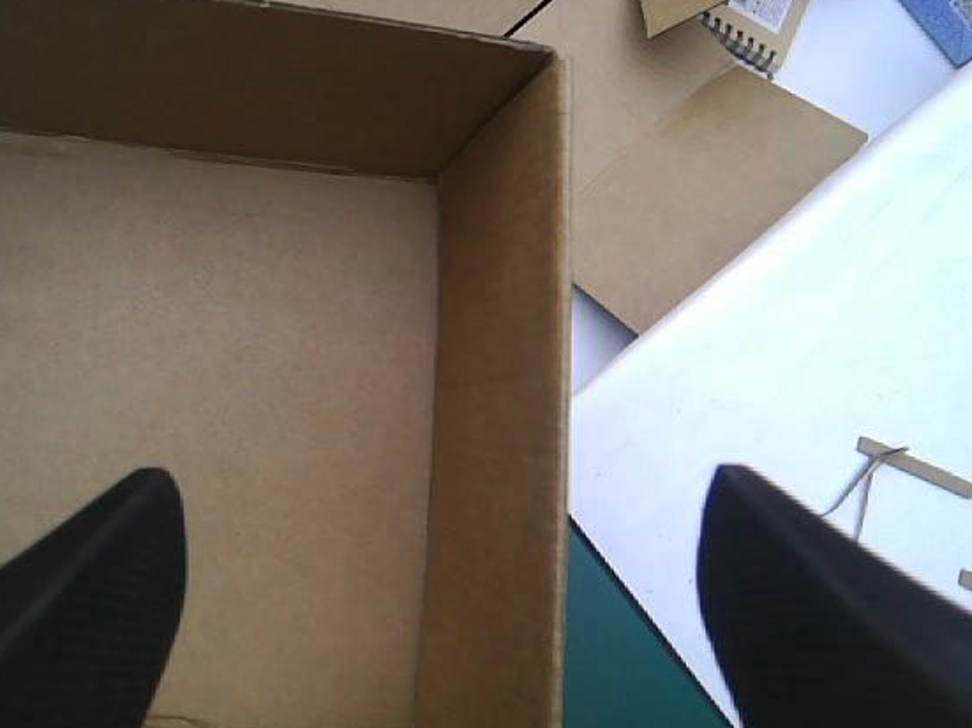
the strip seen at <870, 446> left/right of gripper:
Right
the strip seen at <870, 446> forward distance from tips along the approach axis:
202 mm
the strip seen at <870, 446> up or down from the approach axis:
Down
